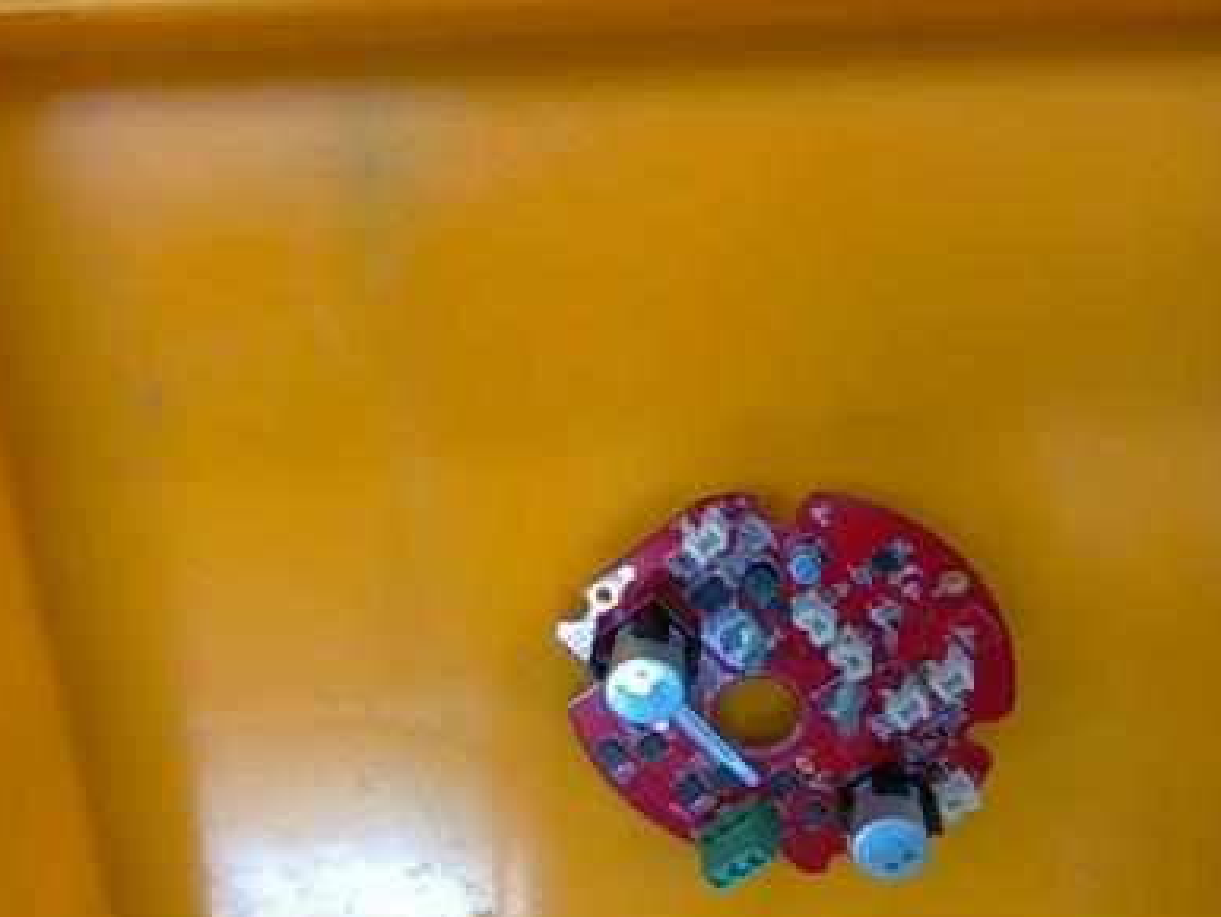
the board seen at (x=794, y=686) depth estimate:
25.7 cm
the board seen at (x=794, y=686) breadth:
8.7 cm
